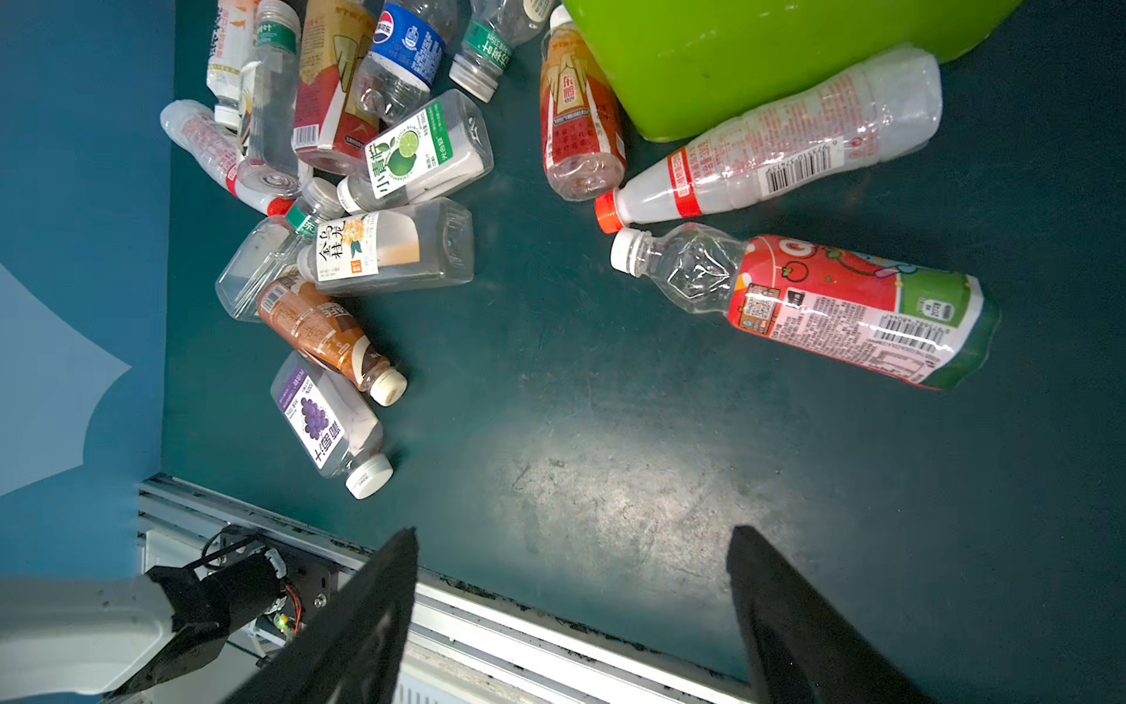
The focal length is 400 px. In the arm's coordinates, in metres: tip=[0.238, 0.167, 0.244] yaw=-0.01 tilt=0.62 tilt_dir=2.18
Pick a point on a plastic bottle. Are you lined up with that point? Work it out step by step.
Plastic bottle: pixel (865, 118)
Where the gripper would land if lowered straight down: (674, 404)
Error right in the image ≈ 0.109 m
Error up in the image ≈ 0.159 m
Image right, in the arm's axes = (cos(yaw), sin(yaw)) = (cos(-0.01), sin(-0.01)) = (1.000, -0.010)
Image up, in the arm's axes = (-sin(yaw), cos(yaw)) = (0.010, 1.000)
Move = error right * image right + error up * image up = 0.109 * (1.000, -0.010) + 0.159 * (0.010, 1.000) = (0.111, 0.158) m
New position = tip + move = (0.238, 0.167) + (0.111, 0.158) = (0.349, 0.325) m
Length of the move = sqrt(0.111^2 + 0.158^2) = 0.193 m
Lined up (within 0.02 m)? 0.193 >= 0.02, so no
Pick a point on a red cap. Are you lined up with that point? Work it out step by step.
Red cap: pixel (604, 203)
Where the gripper would land if lowered straight down: (674, 404)
Error right in the image ≈ -0.047 m
Error up in the image ≈ 0.145 m
Image right, in the arm's axes = (cos(yaw), sin(yaw)) = (cos(-0.01), sin(-0.01)) = (1.000, -0.010)
Image up, in the arm's axes = (-sin(yaw), cos(yaw)) = (0.010, 1.000)
Move = error right * image right + error up * image up = -0.047 * (1.000, -0.010) + 0.145 * (0.010, 1.000) = (-0.046, 0.145) m
New position = tip + move = (0.238, 0.167) + (-0.046, 0.145) = (0.192, 0.312) m
Length of the move = sqrt((-0.046)^2 + 0.145^2) = 0.152 m
Lined up (within 0.02 m)? 0.152 >= 0.02, so no
